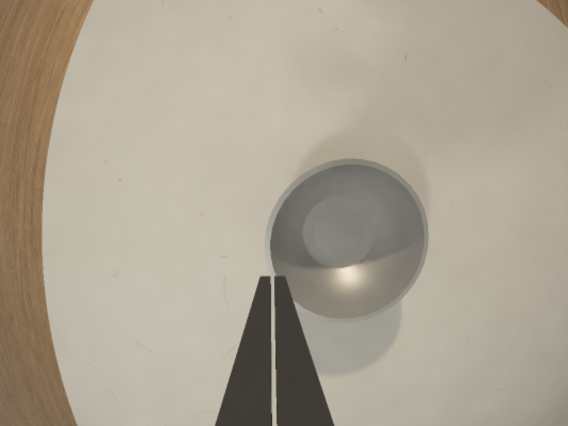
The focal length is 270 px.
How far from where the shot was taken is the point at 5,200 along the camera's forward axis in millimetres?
987

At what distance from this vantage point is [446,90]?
16.7 centimetres

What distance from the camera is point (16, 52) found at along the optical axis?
0.87 m

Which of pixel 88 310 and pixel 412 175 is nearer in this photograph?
pixel 412 175

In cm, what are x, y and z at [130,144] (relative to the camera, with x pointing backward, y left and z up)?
(-17.8, 11.4, 5.1)

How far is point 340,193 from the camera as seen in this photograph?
17.4cm

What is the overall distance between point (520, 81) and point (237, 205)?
272mm

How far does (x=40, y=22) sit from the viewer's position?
84.4 cm

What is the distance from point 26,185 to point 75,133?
1419 mm

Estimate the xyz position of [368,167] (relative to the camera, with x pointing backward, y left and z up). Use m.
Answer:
(-0.138, -0.045, 0.024)

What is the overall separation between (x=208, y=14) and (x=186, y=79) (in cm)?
5.7

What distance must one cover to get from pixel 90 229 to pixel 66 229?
0.03 meters

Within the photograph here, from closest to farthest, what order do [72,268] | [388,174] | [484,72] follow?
1. [388,174]
2. [484,72]
3. [72,268]

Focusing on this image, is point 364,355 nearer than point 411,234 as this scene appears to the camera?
No

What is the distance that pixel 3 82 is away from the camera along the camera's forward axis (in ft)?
2.92

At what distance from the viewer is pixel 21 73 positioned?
0.89m

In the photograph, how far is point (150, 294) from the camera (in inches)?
7.59

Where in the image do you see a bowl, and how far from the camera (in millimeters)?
(347, 240), 180 millimeters
